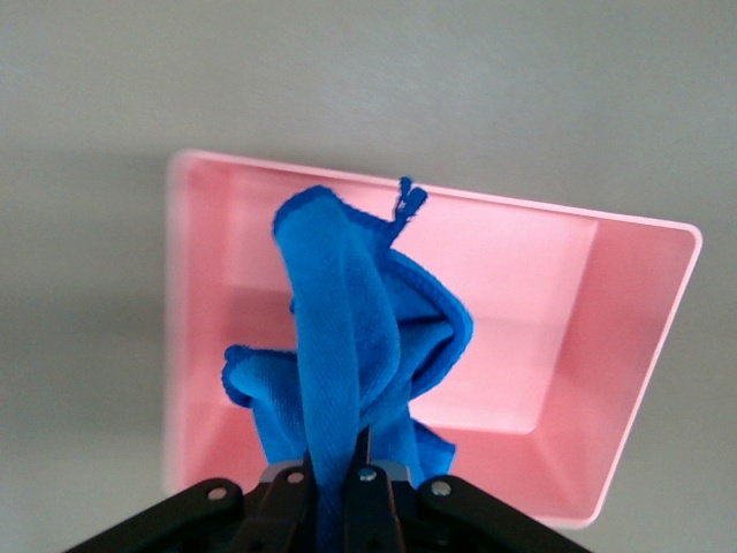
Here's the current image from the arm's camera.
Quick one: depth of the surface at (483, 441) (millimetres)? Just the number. 410
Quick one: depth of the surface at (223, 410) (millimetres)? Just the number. 392
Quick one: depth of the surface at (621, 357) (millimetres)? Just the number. 326
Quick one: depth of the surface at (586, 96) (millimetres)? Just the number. 331
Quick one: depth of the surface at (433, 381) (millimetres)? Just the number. 188
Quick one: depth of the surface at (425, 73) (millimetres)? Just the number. 320
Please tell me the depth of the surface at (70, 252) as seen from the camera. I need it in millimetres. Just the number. 349
